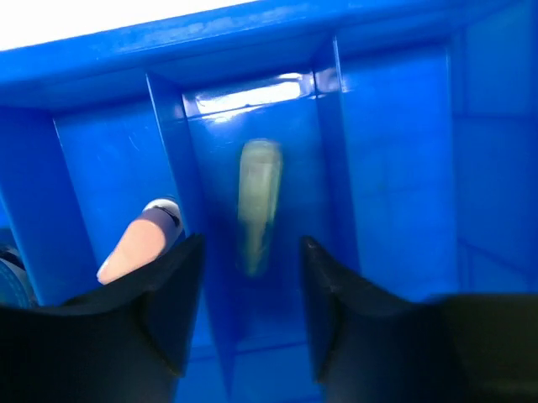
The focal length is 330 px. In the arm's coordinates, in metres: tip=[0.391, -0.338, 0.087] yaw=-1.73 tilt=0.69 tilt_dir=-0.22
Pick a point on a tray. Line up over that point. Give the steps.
Tray: at (403, 168)
Going straight down, the gripper lands at: (250, 216)
Offset right in the picture ≈ 0.098 m
Offset up in the picture ≈ 0.028 m
Picture right, in the arm's axes = (cos(yaw), sin(yaw)) = (cos(-1.73), sin(-1.73)) = (-0.159, -0.987)
Picture up, in the arm's axes = (-sin(yaw), cos(yaw)) = (0.987, -0.159)
Move = offset right × picture right + offset up × picture up = 0.098 × (-0.159, -0.987) + 0.028 × (0.987, -0.159) = (0.012, -0.101) m
Goal = tip + move = (0.391, -0.338) + (0.012, -0.101) = (0.403, -0.439) m
Distance to move = √(0.012² + (-0.101)²) = 0.102 m
Lined up to begin with (within 0.02 m)? 0.102 ≥ 0.02, so no
